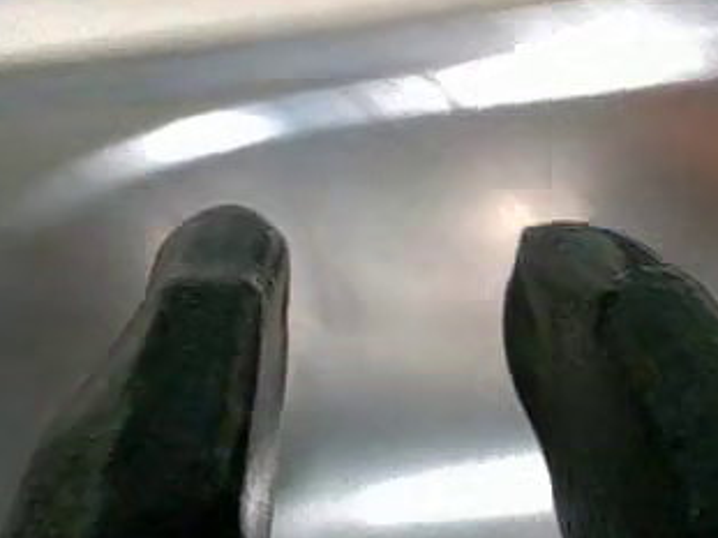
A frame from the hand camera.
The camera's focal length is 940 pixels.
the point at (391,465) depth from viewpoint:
33 centimetres
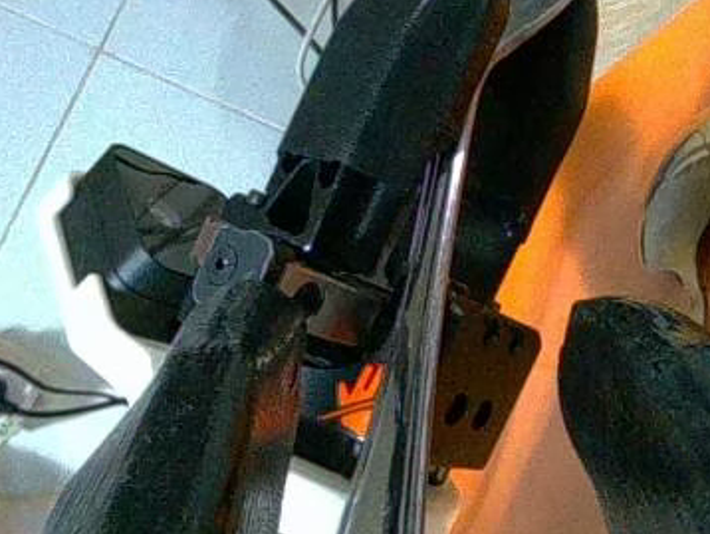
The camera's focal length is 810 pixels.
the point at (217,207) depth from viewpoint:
20 centimetres
